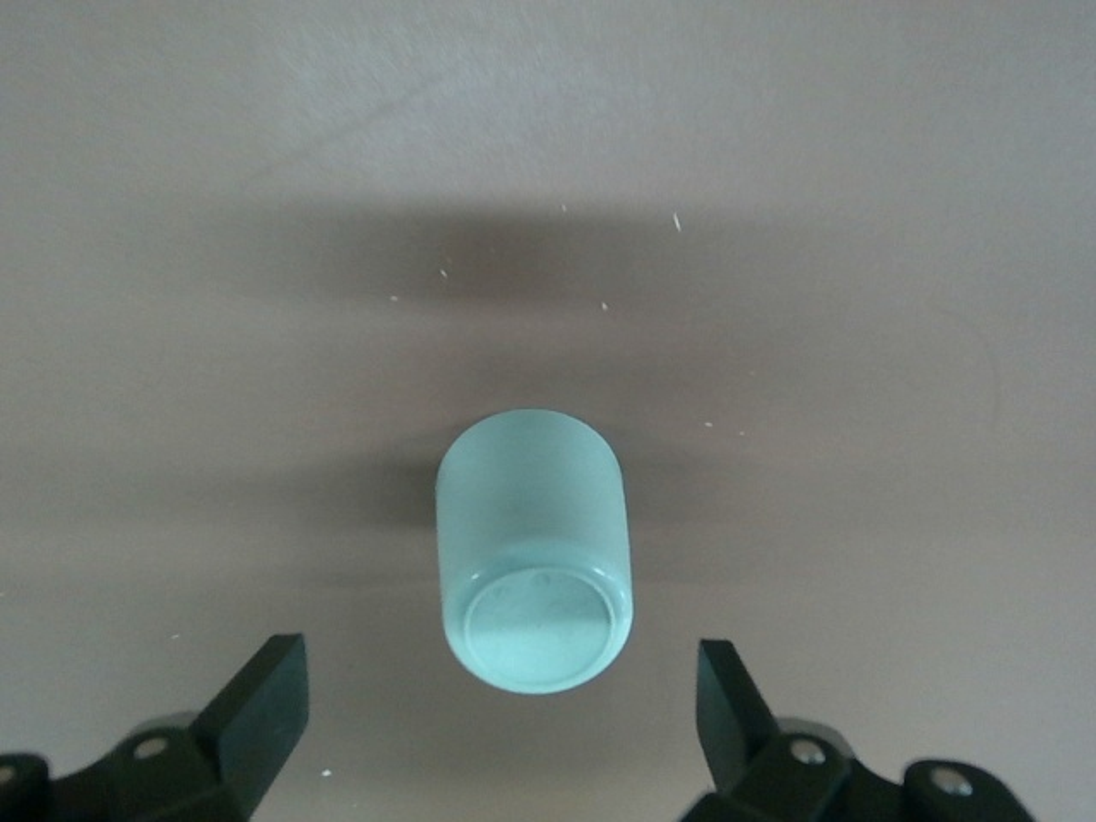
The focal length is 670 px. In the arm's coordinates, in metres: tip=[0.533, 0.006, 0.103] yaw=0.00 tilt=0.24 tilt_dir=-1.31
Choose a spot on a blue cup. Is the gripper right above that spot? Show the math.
Blue cup: at (535, 565)
Going straight down, the gripper lands at: (507, 594)
Offset right in the image: about 0.008 m
Offset up in the image: about 0.009 m
Image right, in the arm's axes = (cos(yaw), sin(yaw)) = (cos(0.00), sin(0.00)) = (1.000, 0.000)
Image up, in the arm's axes = (-sin(yaw), cos(yaw)) = (0.000, 1.000)
Move = offset right * image right + offset up * image up = 0.008 * (1.000, 0.000) + 0.009 * (0.000, 1.000) = (0.008, 0.009) m
Target = tip + move = (0.533, 0.006) + (0.008, 0.009) = (0.541, 0.015) m
Distance to move = sqrt(0.008^2 + 0.009^2) = 0.012 m
Lined up (within 0.02 m)? 0.012 < 0.02, so yes
